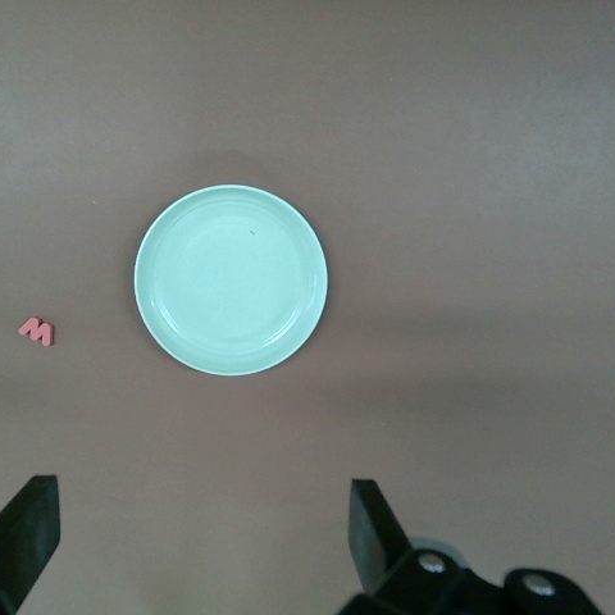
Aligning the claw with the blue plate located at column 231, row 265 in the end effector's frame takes 0.003m right and 0.063m up.
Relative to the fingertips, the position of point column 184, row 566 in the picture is lower.
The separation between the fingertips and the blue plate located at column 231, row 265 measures 0.378m.
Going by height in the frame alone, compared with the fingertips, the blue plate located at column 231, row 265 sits higher.
